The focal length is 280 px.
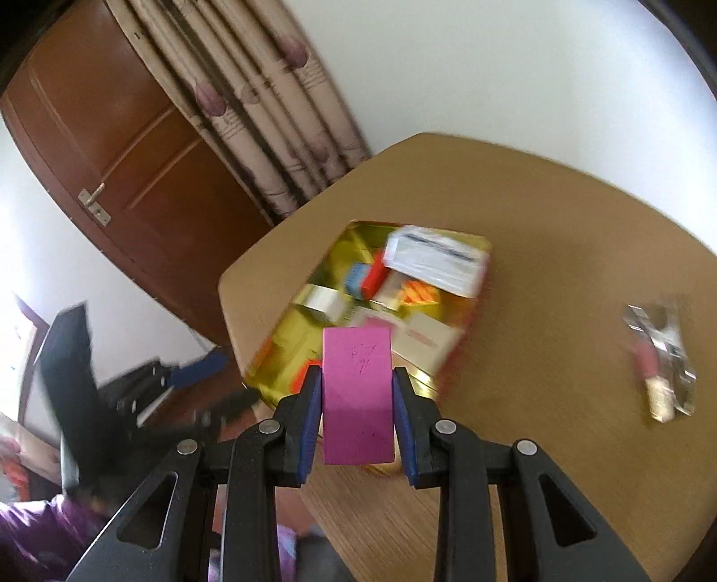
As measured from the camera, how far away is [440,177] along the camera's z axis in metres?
0.434

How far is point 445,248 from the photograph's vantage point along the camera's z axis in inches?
10.11

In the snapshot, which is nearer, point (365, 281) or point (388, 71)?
point (365, 281)

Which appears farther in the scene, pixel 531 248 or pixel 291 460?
pixel 531 248

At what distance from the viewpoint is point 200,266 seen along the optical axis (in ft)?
3.126

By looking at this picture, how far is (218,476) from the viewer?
2.45 inches

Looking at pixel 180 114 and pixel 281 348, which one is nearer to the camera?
pixel 281 348

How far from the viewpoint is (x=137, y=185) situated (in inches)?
25.80

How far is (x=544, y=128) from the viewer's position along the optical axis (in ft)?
1.036

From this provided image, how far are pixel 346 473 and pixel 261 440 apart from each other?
207 mm

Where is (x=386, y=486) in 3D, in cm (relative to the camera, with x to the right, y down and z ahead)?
(2.7, 17.0, 21.3)

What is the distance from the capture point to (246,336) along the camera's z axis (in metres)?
0.400

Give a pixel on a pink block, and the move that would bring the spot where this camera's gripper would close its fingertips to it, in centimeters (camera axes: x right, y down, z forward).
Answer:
(357, 394), offset (-0.1, 0.2, -1.8)

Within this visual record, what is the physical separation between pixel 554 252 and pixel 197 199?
3.362 ft

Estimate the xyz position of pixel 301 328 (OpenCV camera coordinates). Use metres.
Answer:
(-0.065, 0.030, 0.318)

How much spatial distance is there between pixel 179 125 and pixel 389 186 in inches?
30.69

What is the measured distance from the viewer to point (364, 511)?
0.204 m

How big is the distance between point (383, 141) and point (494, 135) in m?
0.427
